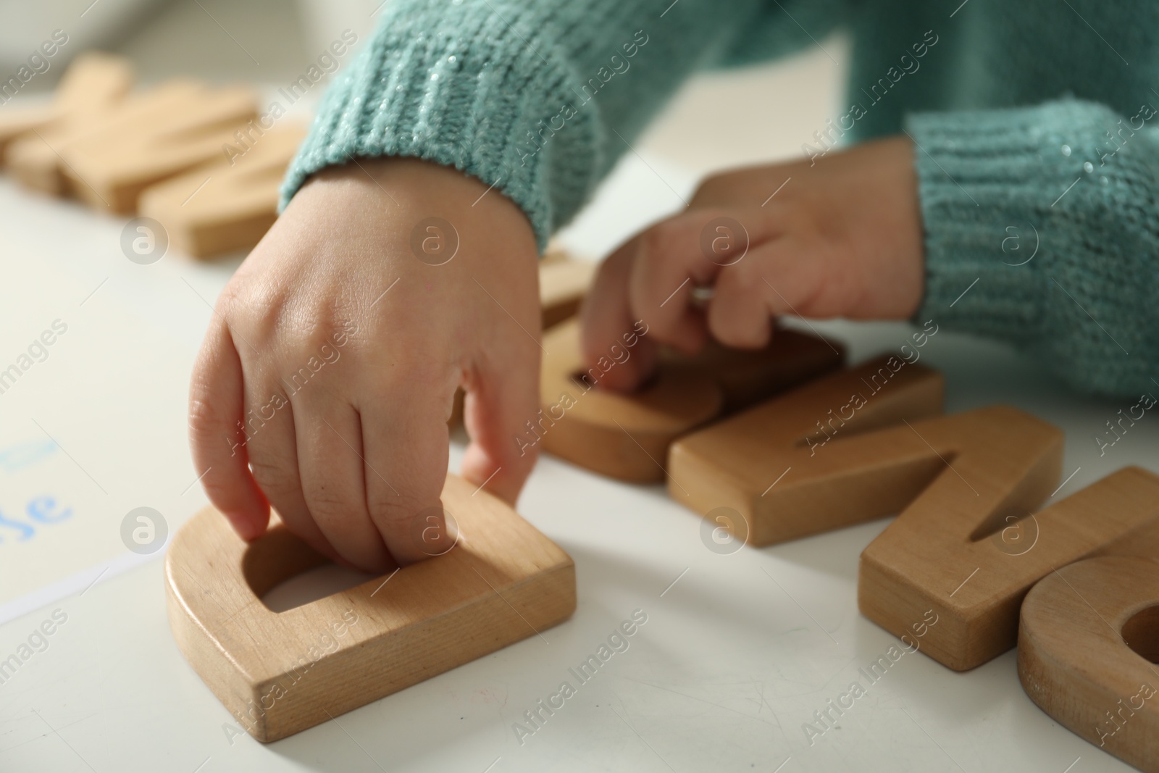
Estimate the real-world distance between the wooden letter @ (x=361, y=618) and the ribbed sweater cuff @ (x=994, y=211). In inches, please. Just the number. Answer: 7.3
Quick one: the wooden letter @ (x=361, y=618) nearer the lens than the ribbed sweater cuff @ (x=994, y=211)? Reply YES or NO. Answer: YES
what depth is the spot at (x=398, y=227) at
In inches, please. Just the number. Answer: 13.2
How far back from the lens is the spot at (x=825, y=212)? In inches, please. Just the number. Answer: 15.3
How much is the distance from the spot at (x=1128, y=340) to the spot at (x=825, y=212)? In inches, please. Just the number. Answer: 3.1
